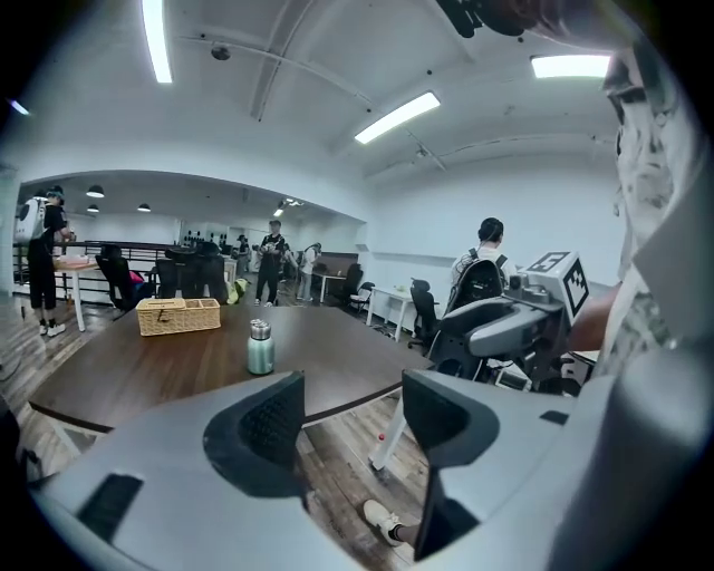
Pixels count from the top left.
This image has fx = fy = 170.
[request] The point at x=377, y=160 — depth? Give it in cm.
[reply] Approx. 304.7 cm
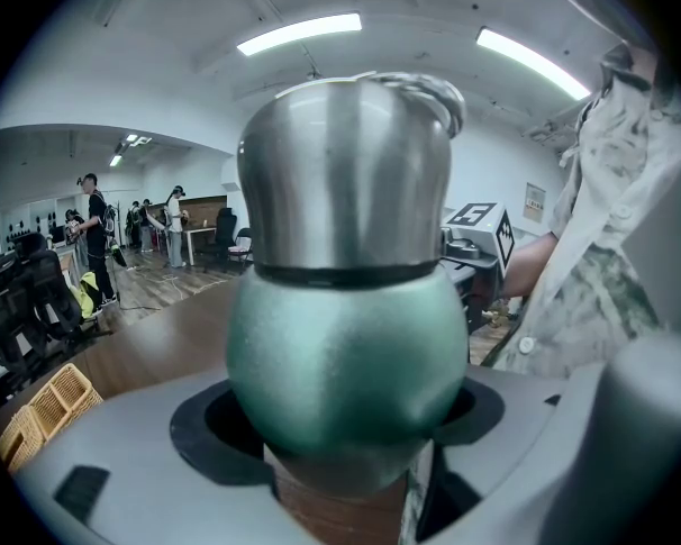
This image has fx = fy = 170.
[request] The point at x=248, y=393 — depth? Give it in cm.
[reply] Approx. 6.5 cm
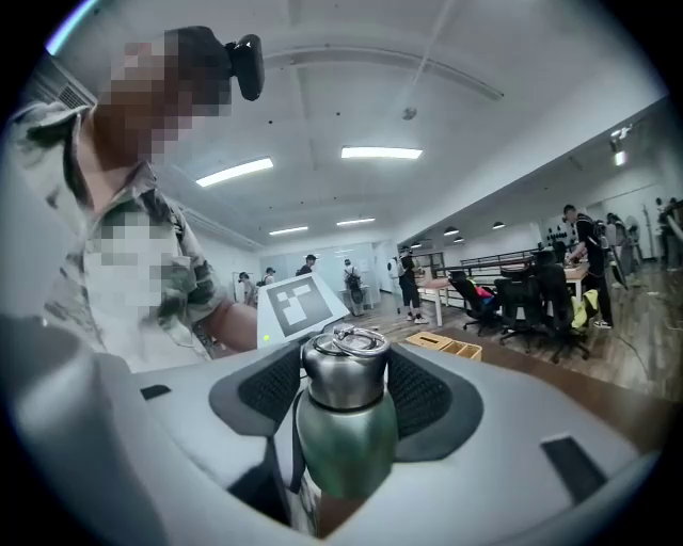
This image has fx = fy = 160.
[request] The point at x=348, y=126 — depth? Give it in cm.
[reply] Approx. 226.7 cm
